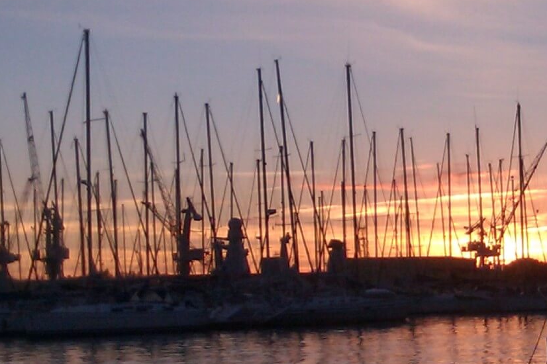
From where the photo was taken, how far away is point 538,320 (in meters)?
64.3

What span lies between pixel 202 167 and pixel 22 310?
19612 mm

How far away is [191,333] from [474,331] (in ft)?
48.6

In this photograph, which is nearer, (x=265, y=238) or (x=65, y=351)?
(x=65, y=351)

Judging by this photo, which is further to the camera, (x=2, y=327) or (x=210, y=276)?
(x=210, y=276)

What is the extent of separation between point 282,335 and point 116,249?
47.2 ft

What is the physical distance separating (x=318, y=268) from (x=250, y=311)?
13.2 metres

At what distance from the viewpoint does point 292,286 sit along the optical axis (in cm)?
6493

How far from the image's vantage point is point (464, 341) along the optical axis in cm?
4820

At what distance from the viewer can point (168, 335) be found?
56785mm

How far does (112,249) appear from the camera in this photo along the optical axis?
68.0 metres

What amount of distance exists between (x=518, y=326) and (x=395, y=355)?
20.4 meters

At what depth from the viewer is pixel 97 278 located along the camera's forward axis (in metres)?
63.7

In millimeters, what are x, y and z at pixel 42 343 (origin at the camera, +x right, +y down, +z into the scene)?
(-11422, 8014, 53598)

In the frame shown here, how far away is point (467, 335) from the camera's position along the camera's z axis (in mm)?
52479

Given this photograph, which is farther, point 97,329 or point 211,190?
point 211,190

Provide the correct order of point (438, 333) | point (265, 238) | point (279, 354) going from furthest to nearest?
1. point (265, 238)
2. point (438, 333)
3. point (279, 354)

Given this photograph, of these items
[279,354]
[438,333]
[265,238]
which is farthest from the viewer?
[265,238]

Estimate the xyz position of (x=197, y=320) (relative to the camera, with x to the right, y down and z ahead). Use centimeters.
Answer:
(-411, 746, 5823)

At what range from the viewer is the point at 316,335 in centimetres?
5429

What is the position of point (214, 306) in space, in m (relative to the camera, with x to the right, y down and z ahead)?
(-3.30, 6.91, 60.33)

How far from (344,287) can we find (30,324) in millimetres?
21099

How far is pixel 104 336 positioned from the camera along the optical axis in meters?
55.9
